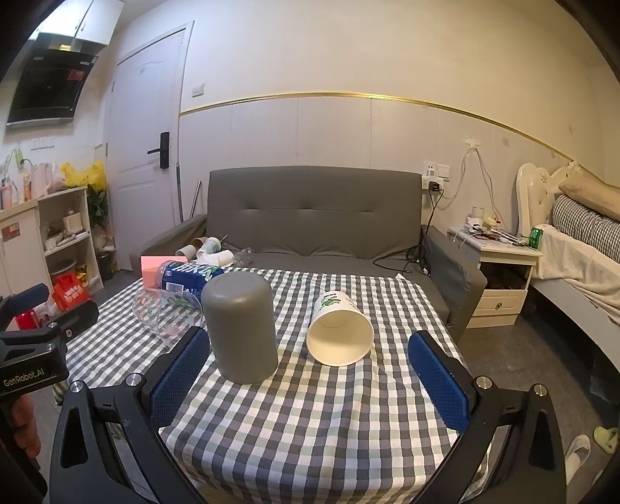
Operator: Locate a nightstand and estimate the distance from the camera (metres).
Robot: (500, 271), 1.049 meters
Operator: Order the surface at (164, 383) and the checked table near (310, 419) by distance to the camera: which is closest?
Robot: The surface at (164, 383).
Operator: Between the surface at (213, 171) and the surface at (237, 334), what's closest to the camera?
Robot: The surface at (237, 334).
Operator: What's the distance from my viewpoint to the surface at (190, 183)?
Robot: ~1.342 meters.
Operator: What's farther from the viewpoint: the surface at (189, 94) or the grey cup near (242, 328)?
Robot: The surface at (189, 94).
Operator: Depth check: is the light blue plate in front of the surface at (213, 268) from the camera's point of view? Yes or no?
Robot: Can't see any light blue plate.
